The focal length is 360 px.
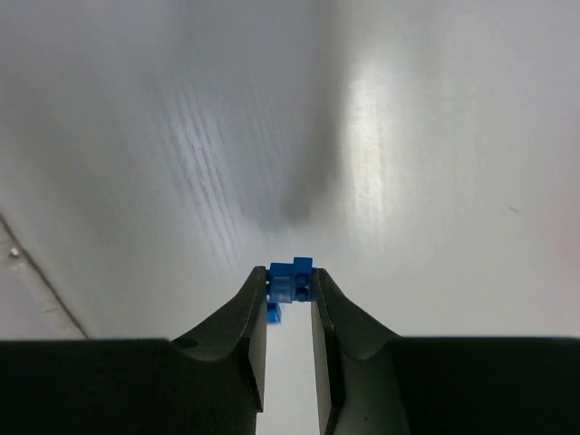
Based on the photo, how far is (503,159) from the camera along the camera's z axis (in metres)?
0.153

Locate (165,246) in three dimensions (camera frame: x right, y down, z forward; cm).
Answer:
(-6.6, 1.3, 18.0)

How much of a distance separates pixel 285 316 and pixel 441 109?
5.25 inches

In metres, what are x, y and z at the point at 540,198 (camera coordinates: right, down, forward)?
(0.112, -0.011, 0.162)

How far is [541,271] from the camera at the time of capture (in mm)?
183

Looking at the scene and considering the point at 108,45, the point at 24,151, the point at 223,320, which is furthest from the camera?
the point at 24,151

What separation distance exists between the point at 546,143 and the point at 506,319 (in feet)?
0.341

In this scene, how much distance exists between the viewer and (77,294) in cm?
19.8

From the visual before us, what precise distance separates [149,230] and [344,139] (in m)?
0.104

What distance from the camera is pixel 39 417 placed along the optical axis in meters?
0.030

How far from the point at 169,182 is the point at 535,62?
6.14 inches

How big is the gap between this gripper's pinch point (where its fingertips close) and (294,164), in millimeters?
47

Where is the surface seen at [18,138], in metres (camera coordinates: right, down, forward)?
(-0.119, -0.036, 0.151)

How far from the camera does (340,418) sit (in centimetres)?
6.7

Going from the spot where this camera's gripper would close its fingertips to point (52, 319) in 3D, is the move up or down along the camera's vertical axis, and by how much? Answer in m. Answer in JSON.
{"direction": "down", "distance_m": 0.033}

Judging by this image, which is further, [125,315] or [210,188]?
[125,315]

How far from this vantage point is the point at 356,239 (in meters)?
0.176

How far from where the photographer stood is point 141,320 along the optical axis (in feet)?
0.680

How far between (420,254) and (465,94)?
78 mm

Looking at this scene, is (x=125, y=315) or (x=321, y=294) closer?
(x=321, y=294)

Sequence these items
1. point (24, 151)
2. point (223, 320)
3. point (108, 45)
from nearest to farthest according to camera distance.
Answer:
point (223, 320) < point (108, 45) < point (24, 151)

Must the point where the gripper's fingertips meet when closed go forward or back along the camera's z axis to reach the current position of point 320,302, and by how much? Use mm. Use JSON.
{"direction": "back", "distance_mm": 47}

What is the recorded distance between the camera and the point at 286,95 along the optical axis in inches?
5.55

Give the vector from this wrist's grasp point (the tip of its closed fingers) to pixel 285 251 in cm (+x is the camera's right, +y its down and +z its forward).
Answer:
(-0.3, -0.7, 3.1)

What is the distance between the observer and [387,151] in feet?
0.500

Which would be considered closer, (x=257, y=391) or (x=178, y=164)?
(x=257, y=391)

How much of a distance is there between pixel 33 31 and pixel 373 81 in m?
0.128
